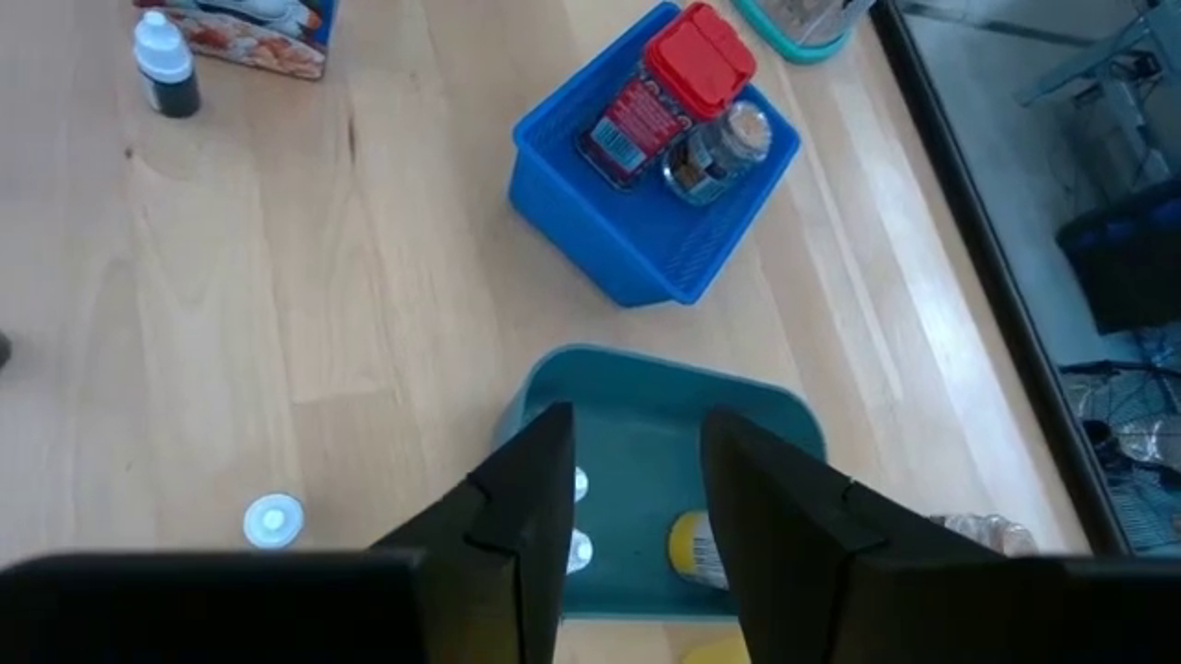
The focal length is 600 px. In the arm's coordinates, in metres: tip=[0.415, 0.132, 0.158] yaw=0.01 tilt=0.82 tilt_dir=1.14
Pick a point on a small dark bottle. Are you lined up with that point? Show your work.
Small dark bottle: pixel (168, 72)
Spot straight below the gripper: (445, 503)
Gap right in the picture: about -0.128 m
Gap up in the picture: about 0.153 m
Picture right, in the arm's axes = (cos(yaw), sin(yaw)) = (cos(0.01), sin(0.01)) = (1.000, 0.010)
Picture up, in the arm's axes = (-sin(yaw), cos(yaw)) = (-0.010, 1.000)
Move = gap right * picture right + gap up * picture up = -0.128 * (1.000, 0.010) + 0.153 * (-0.010, 1.000) = (-0.130, 0.152) m
Goal = tip + move = (0.415, 0.132) + (-0.130, 0.152) = (0.285, 0.284) m
Length of the move = sqrt((-0.130)^2 + 0.152^2) = 0.200 m
Lined up (within 0.02 m)? 0.200 >= 0.02, so no
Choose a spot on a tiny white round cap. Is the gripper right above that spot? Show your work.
Tiny white round cap: pixel (274, 522)
Spot straight below the gripper: (445, 503)
Gap right in the picture: about -0.063 m
Gap up in the picture: about -0.011 m
Picture right, in the arm's axes = (cos(yaw), sin(yaw)) = (cos(0.01), sin(0.01)) = (1.000, 0.010)
Picture up, in the arm's axes = (-sin(yaw), cos(yaw)) = (-0.010, 1.000)
Move = gap right * picture right + gap up * picture up = -0.063 * (1.000, 0.010) + (-0.011) * (-0.010, 1.000) = (-0.063, -0.012) m
Goal = tip + move = (0.415, 0.132) + (-0.063, -0.012) = (0.352, 0.120) m
Length of the move = sqrt((-0.063)^2 + (-0.012)^2) = 0.064 m
Lined up (within 0.02 m)? 0.064 >= 0.02, so no
